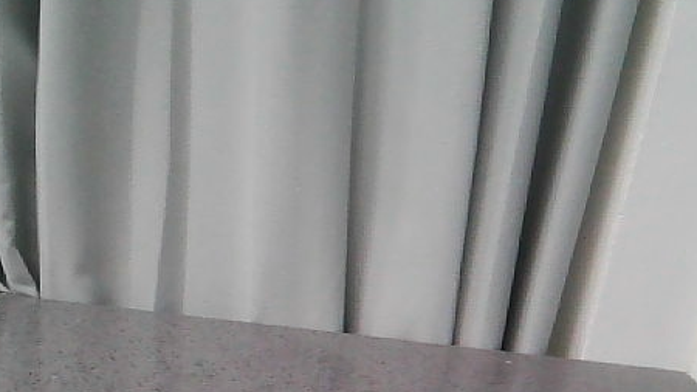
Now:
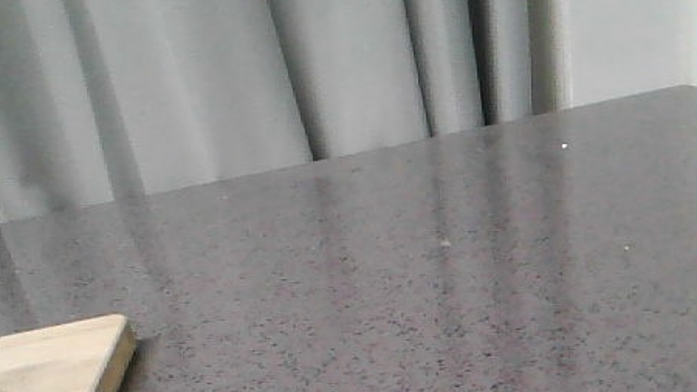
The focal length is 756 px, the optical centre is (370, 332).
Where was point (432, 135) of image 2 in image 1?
[454, 344]
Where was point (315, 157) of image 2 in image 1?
[345, 328]
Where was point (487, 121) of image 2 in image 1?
[504, 345]
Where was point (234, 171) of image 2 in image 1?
[270, 317]
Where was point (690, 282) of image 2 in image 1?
out of view
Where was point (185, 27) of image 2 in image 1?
[270, 190]
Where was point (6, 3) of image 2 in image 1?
[120, 118]
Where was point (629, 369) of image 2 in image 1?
out of view
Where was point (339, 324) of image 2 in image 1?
out of view
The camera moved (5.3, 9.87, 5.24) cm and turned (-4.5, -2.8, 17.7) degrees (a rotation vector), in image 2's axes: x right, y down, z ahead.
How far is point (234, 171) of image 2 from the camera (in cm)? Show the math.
In image 1: (270, 317)
Lens distortion: small
With the camera's turn undone = (270, 317) rotated by (4.5, 2.8, -17.7) degrees = (298, 284)
Disparity in y = 284 - 171 = 113 px
Pixels from centre = 284 - 332 = -48 px
Depth = (focal length * move down - pixels from centre * move ahead) / disparity = (756 * 9.87 - (-48) * 5.24) / 113 = (7461.72 - (-251.52)) / 113 = 7713.24 / 113 = 68.3 cm
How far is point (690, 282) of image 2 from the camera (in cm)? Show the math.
In image 1: out of view, so can't triangulate
Estimated depth ~ 34.1 cm
